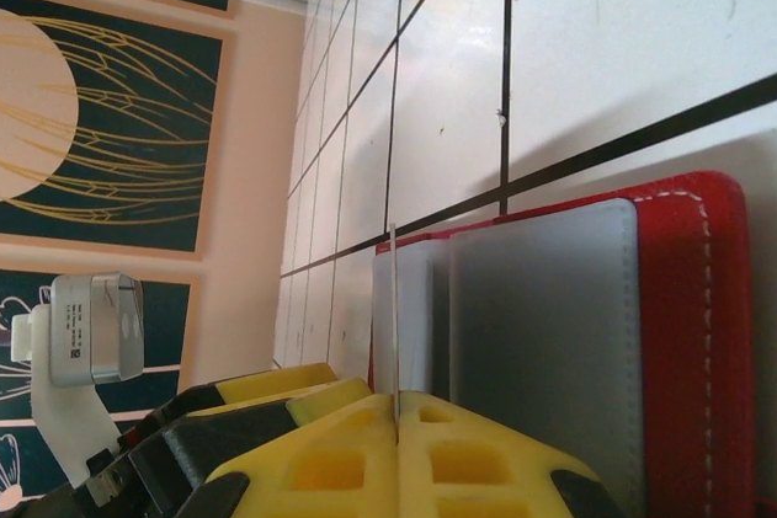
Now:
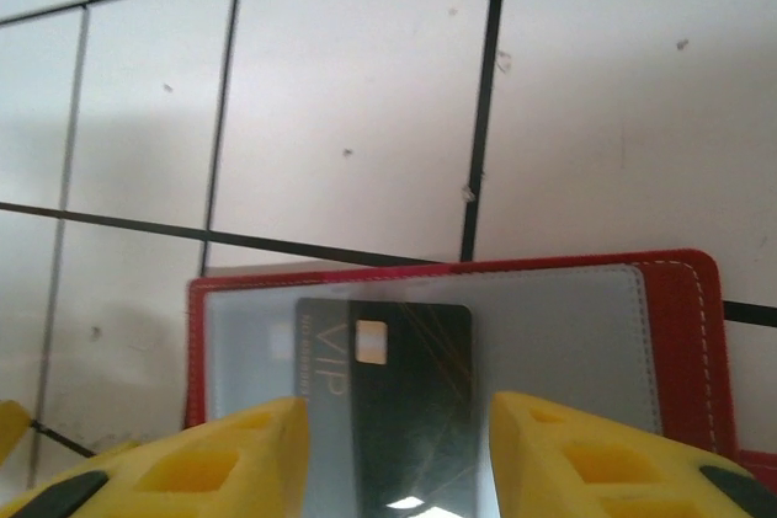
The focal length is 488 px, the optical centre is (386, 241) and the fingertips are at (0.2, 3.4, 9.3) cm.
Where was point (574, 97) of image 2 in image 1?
out of view
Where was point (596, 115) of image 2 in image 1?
out of view
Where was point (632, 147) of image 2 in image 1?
out of view
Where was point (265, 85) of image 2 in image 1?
[407, 110]
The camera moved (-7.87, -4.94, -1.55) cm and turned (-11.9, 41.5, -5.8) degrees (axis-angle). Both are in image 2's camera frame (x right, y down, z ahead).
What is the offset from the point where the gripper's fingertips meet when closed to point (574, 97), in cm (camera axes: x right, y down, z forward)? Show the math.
Match in image 1: out of view, so can't triangulate
Estimated depth ≈ 11.7 cm
Right of the camera = (x - centre x) * depth / focal length = (574 - 386) * 11.7 / 488 = 4.5 cm
Down from the camera = (y - centre y) * depth / focal length = (97 - 241) * 11.7 / 488 = -3.5 cm
Offset = (right, down, depth) - fingertips = (4.5, -3.5, 11.7) - (0.2, 3.4, 9.3) = (4.3, -6.9, 2.4) cm
Would closing now pinch that exact spot? no
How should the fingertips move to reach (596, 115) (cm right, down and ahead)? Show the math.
Match in image 1: out of view, so can't triangulate
Estimated depth ≈ 11.5 cm
Right of the camera = (x - centre x) * depth / focal length = (596 - 386) * 11.5 / 488 = 4.9 cm
Down from the camera = (y - centre y) * depth / focal length = (115 - 241) * 11.5 / 488 = -3.0 cm
Offset = (right, down, depth) - fingertips = (4.9, -3.0, 11.5) - (0.2, 3.4, 9.3) = (4.7, -6.4, 2.2) cm
Would closing now pinch that exact spot? no
